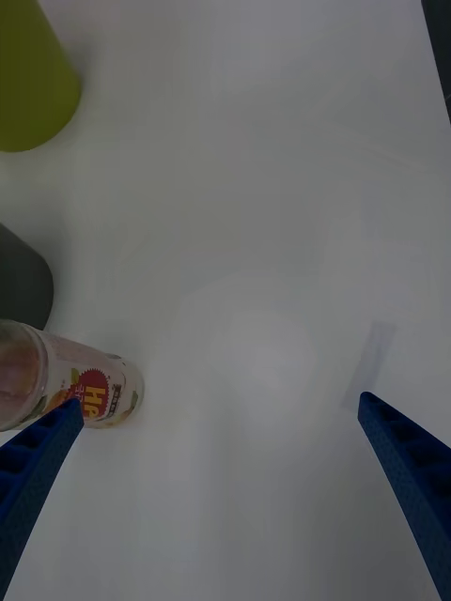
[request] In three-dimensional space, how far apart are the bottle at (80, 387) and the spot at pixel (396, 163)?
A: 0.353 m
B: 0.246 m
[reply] A: 0.353 m
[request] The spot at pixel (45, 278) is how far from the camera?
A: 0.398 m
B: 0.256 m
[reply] A: 0.398 m
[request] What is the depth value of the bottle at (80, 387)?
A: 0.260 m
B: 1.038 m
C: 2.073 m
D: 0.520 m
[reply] A: 0.260 m
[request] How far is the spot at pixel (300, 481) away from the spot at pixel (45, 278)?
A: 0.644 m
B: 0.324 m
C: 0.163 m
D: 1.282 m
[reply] B: 0.324 m
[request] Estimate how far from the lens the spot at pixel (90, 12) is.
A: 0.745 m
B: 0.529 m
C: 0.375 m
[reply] B: 0.529 m
